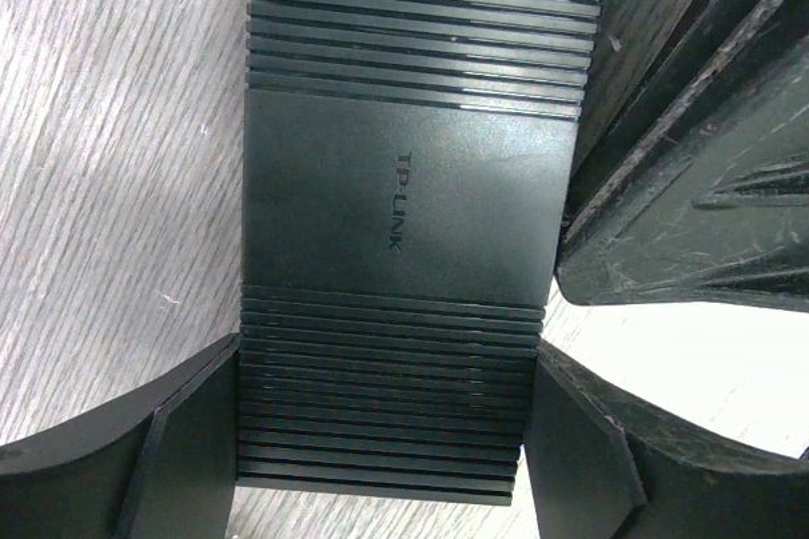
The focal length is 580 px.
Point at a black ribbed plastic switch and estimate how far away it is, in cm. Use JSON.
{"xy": [421, 51], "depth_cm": 10.7}
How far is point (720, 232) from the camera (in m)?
0.104
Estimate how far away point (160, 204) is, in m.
0.138
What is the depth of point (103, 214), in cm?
13.8
